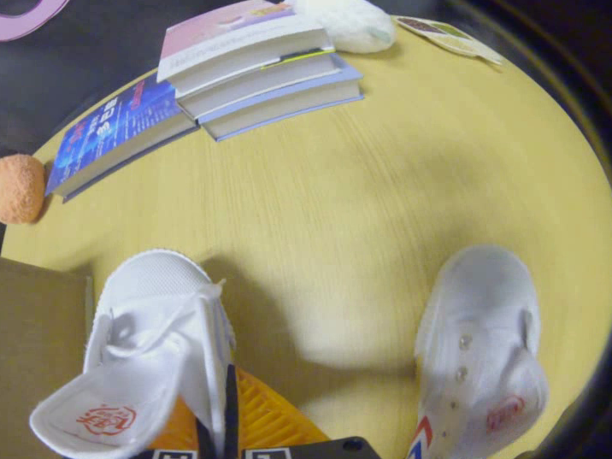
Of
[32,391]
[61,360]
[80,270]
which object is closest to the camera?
[32,391]

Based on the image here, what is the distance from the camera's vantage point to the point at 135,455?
0.04 metres

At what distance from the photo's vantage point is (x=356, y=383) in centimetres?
17.3

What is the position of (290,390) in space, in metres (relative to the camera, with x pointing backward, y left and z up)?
(-0.175, 0.004, -0.133)

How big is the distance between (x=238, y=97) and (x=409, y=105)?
17.6 cm

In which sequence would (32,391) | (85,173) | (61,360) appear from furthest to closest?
(85,173), (61,360), (32,391)

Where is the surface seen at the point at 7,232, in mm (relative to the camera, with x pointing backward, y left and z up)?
(-349, 628, 29)

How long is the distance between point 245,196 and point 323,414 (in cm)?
21.5

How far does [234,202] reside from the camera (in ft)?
0.80

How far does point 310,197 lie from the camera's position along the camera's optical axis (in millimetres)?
232

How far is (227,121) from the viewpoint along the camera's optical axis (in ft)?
0.86

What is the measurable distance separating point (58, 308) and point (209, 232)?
0.18 metres

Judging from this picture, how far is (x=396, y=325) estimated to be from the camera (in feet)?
0.61

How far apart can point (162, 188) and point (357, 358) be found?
0.26 m

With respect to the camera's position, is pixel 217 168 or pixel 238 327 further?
pixel 217 168

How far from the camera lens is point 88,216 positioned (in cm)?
27.9

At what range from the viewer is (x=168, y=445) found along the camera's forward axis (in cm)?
5.4

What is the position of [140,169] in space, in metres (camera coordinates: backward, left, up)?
(-0.286, 0.188, 0.089)

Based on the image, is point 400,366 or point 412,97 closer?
point 400,366

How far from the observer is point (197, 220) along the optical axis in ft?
0.80

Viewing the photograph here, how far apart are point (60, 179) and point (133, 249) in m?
0.20

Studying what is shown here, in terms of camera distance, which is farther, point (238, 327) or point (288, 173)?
point (288, 173)

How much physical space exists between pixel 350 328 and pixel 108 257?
0.843 feet
